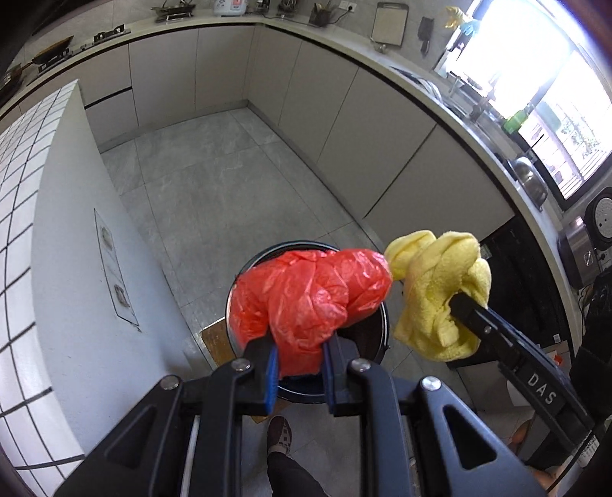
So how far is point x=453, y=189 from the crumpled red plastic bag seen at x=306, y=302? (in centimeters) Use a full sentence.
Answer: The vector from point x=453, y=189 to the crumpled red plastic bag seen at x=306, y=302 has a length of 87.6 centimeters.
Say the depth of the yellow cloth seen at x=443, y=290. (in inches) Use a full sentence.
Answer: The yellow cloth seen at x=443, y=290 is at a depth of 5.0 inches.
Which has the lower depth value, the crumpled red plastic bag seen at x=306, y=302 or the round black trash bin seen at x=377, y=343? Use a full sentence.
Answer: Weighing the crumpled red plastic bag seen at x=306, y=302 against the round black trash bin seen at x=377, y=343 for camera distance, the nearer is the crumpled red plastic bag.
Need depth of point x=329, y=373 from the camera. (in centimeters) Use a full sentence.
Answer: The z-distance from the camera to point x=329, y=373 is 7.7 centimeters.
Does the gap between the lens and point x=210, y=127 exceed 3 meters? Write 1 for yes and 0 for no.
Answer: 0
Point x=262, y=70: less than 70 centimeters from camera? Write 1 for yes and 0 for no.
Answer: 0
